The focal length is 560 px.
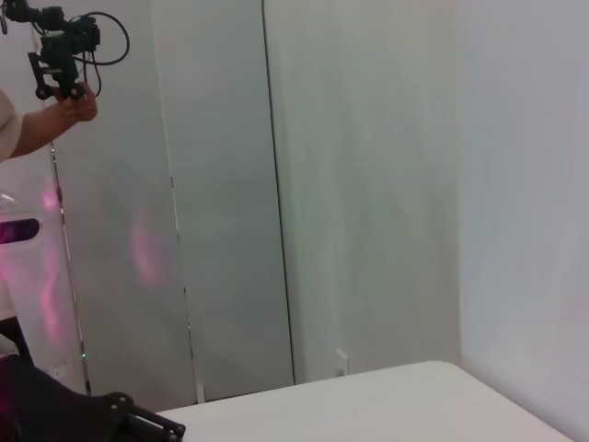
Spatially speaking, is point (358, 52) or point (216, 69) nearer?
point (358, 52)

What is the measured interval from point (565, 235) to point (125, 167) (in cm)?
147.0

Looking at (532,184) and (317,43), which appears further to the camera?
(317,43)

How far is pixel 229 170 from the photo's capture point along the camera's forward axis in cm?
175.3

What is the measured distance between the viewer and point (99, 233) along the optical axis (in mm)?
1814

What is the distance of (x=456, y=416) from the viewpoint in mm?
630

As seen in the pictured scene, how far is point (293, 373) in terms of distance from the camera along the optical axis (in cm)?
187.3

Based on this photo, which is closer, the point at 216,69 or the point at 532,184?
the point at 532,184

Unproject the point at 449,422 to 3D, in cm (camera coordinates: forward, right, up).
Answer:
(61.9, 16.4, -22.0)

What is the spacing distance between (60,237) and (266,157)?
0.711 metres

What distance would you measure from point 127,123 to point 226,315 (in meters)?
0.693

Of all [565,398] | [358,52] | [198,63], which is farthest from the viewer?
[198,63]

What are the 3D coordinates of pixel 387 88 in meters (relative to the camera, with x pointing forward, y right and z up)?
(0.945, 0.147, 0.226)

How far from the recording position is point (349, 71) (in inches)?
43.10

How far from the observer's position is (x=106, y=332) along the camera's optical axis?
74.02 inches

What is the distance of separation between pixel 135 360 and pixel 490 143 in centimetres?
157.5

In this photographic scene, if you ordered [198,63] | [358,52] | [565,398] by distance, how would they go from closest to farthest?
[565,398], [358,52], [198,63]

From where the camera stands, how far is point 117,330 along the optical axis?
1881 millimetres

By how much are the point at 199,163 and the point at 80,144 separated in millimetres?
373

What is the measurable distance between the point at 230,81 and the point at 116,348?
96.6 cm

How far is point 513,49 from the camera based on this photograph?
23.82 inches

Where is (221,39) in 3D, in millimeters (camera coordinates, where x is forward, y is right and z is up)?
(1662, -235, 544)

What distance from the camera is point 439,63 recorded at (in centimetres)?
78.8
